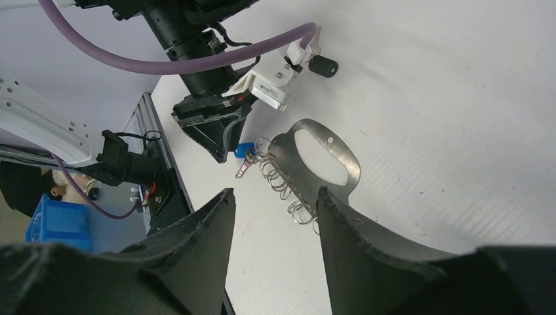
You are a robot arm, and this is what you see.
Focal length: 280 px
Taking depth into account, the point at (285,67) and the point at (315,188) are 13.6 centimeters apart.
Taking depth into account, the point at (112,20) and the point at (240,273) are 64.2 centimeters apart.
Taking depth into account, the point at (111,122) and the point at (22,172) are 220.5 centimeters apart.
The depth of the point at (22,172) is 231.0 centimeters.
